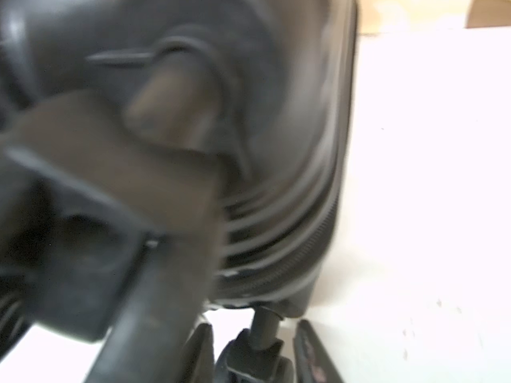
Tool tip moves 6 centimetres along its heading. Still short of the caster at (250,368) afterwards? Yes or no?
No

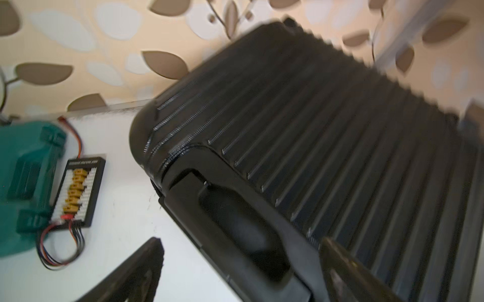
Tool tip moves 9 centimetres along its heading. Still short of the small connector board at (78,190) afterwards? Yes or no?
Yes

